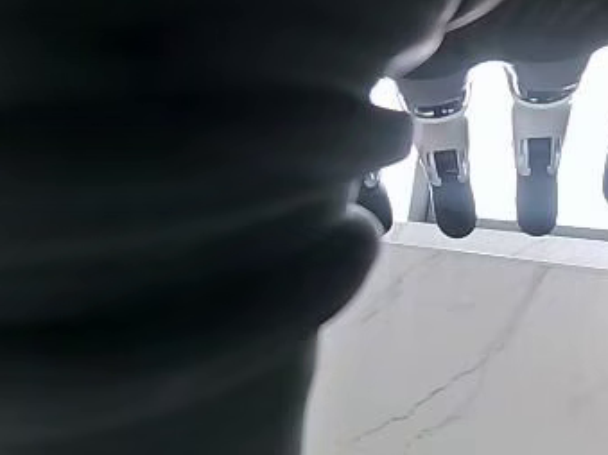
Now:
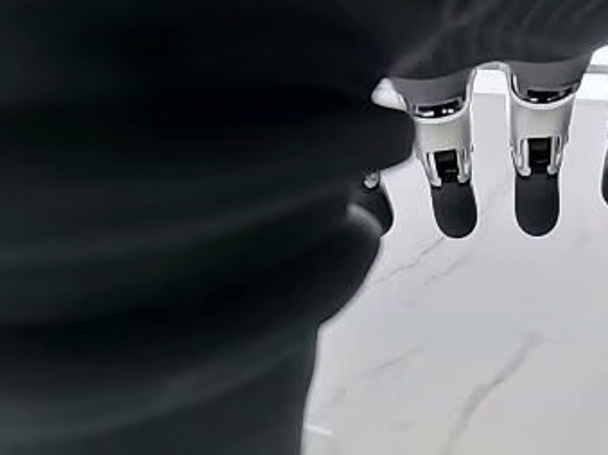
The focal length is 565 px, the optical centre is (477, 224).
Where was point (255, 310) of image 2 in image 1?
on the gripper
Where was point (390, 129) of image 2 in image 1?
on the gripper
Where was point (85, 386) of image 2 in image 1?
on the gripper
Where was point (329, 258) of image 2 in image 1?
on the gripper
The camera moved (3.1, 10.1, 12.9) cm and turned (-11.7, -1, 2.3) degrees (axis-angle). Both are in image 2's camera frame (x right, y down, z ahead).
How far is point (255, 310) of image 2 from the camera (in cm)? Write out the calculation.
Match in image 1: it moves with the camera, so can't triangulate
Depth ≈ 6.0 cm
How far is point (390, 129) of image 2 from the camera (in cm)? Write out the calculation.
Match in image 1: it moves with the camera, so can't triangulate
Depth ≈ 7.2 cm
